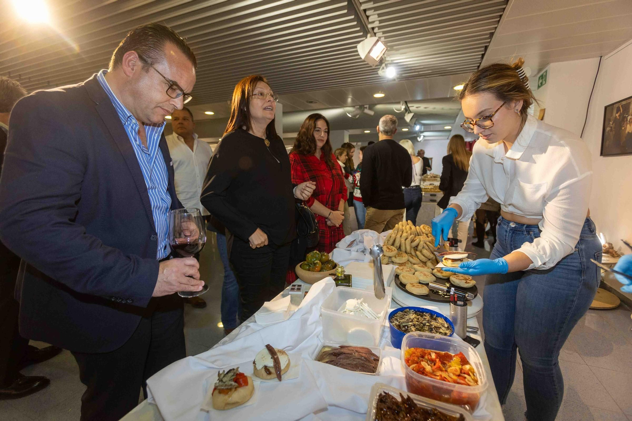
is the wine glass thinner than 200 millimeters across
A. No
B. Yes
B

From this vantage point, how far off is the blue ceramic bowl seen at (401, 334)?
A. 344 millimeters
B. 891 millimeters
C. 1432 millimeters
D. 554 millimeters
B

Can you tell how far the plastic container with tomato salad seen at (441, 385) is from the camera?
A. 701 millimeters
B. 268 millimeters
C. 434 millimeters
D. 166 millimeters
A

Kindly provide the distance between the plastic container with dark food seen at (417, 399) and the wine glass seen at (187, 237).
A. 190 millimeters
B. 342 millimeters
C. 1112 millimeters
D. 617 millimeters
D

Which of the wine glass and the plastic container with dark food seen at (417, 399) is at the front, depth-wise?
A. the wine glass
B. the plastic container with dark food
B

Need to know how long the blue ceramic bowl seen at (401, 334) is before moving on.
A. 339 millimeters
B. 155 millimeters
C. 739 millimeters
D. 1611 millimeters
B

